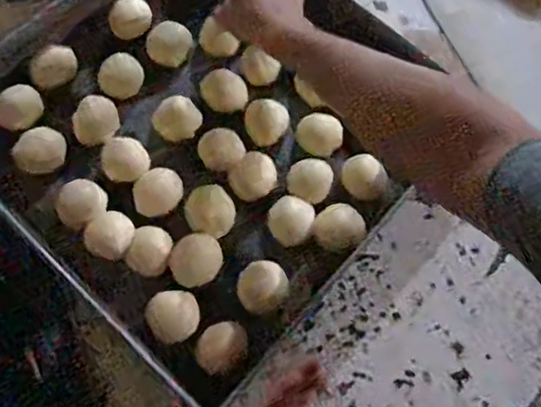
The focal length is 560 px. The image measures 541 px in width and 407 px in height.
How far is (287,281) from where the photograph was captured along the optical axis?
55.0 cm

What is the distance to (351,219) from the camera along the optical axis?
0.556 metres

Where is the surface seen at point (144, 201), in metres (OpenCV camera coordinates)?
(-0.123, -0.003, 0.560)

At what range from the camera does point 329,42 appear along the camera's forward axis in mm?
445

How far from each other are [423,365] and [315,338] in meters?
0.105

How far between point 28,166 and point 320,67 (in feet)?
1.073

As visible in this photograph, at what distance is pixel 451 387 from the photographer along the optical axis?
0.533m

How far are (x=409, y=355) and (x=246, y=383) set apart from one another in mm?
155

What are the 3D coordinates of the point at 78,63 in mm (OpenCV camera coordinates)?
(-213, -156, 626)

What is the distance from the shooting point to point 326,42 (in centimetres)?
44.7

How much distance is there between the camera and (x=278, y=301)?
54.5cm

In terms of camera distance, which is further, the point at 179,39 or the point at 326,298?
the point at 179,39

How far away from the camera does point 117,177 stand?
584mm

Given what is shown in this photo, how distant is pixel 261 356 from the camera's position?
21.10 inches

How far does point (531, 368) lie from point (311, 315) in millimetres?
211

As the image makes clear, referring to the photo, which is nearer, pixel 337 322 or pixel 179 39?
pixel 337 322

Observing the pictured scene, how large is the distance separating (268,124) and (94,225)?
0.655ft

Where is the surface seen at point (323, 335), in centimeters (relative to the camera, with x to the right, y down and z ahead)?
(5.1, 12.3, 54.5)

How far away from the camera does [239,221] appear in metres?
0.564

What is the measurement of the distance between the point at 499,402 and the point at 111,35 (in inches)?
21.74

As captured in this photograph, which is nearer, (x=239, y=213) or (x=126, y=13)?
(x=239, y=213)
